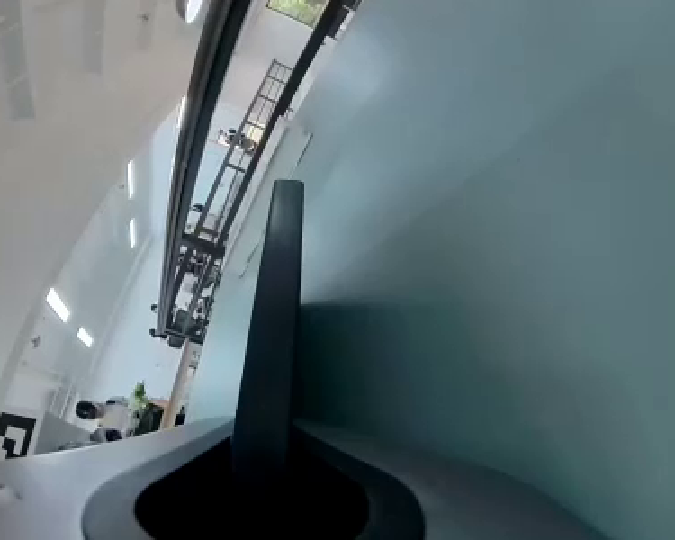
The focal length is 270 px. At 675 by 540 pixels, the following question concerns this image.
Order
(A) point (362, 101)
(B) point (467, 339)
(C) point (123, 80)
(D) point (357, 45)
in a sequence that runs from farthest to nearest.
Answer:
1. (C) point (123, 80)
2. (D) point (357, 45)
3. (A) point (362, 101)
4. (B) point (467, 339)

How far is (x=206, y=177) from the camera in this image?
4648mm

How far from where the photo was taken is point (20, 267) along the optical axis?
4.637 ft

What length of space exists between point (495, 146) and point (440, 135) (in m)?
0.036

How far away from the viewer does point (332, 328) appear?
147mm

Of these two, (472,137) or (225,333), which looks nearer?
(472,137)

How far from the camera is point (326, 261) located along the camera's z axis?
0.183 metres

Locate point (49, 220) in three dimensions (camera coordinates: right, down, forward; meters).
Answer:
(-2.892, -0.569, 1.768)

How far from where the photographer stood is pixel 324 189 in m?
0.235

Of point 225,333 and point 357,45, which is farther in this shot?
point 225,333

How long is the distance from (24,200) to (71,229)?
24.70 inches

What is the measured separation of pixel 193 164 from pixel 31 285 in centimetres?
245.3

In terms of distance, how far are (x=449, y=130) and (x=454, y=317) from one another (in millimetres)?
85

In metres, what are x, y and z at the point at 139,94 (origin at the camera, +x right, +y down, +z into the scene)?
(-2.997, -2.953, 3.176)

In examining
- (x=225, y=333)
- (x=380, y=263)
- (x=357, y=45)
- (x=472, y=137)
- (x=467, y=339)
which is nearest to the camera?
(x=467, y=339)

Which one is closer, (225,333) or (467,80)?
(467,80)

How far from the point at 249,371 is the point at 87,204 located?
351.0cm

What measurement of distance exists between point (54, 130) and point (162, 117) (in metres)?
1.732

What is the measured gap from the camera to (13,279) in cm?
132.6

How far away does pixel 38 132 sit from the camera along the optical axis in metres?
1.760

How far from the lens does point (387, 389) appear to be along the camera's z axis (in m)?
0.098

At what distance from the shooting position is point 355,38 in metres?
0.317

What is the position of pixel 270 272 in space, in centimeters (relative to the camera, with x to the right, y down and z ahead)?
(-2.5, 0.1, 10.1)
